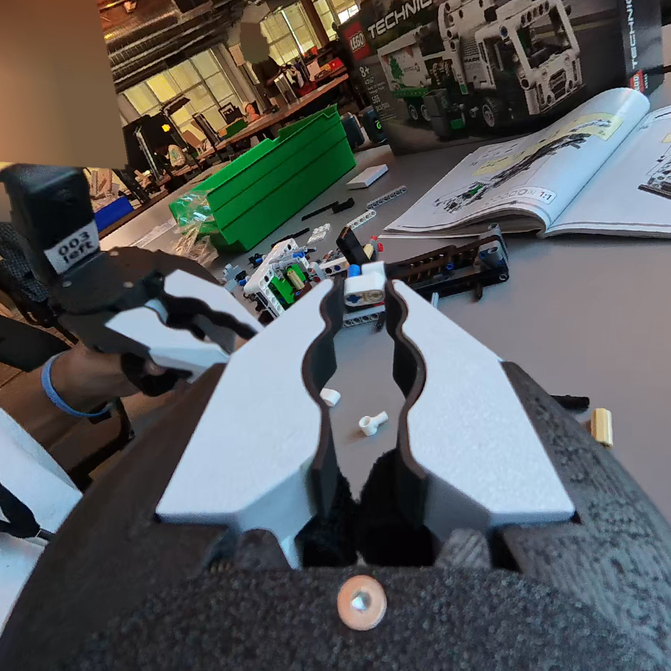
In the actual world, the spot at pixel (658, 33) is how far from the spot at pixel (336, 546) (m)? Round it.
around 0.50 m
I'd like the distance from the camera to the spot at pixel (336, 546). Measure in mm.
around 181 mm
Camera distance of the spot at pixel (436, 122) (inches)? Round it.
around 21 in
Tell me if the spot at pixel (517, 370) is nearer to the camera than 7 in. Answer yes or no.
yes
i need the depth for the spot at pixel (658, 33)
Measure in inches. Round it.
around 13 in
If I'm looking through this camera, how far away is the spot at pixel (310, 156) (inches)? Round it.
around 26 in
